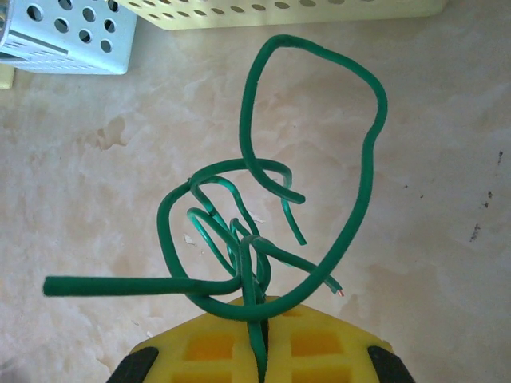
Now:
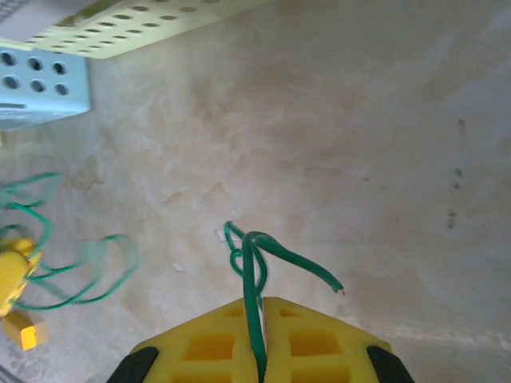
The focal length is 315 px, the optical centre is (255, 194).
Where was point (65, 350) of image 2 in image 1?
[21, 310]
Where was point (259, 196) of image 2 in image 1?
[297, 185]
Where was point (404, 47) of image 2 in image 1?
[464, 84]
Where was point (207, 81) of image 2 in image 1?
[270, 73]
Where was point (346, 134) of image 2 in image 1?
[396, 145]
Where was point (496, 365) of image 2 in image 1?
[489, 363]
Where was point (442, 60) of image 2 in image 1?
[495, 101]
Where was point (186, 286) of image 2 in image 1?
[193, 259]
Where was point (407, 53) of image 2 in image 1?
[466, 90]
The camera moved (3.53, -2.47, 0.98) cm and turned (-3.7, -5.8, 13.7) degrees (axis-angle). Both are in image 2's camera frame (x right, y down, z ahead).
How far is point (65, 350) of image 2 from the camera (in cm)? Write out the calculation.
Same point in image 1: (21, 310)
Lens distortion: small
Without the rotation = (21, 310) rotated by (3.7, 5.8, -13.7) degrees = (100, 325)
Shift in x = 100 - 65 = 35 px
Pixels from centre = 100 - 255 = -155 px
Depth = (focal length * move right - pixels from centre * move ahead) / shift = (315 * 3.53 - (-155) * 0.98) / 35 = (1111.95 - (-151.9)) / 35 = 1263.85 / 35 = 36.1 cm
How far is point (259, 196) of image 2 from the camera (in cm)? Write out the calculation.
Same point in image 1: (297, 185)
Lens distortion: small
Without the rotation = (297, 185) rotated by (3.7, 5.8, -13.7) degrees = (324, 151)
Shift in x = 324 - 259 = 65 px
Pixels from centre = 324 - 255 = 69 px
Depth = (focal length * move right - pixels from centre * move ahead) / shift = (315 * 3.53 - 69 * 0.98) / 65 = (1111.95 - 67.62) / 65 = 1044.33 / 65 = 16.1 cm
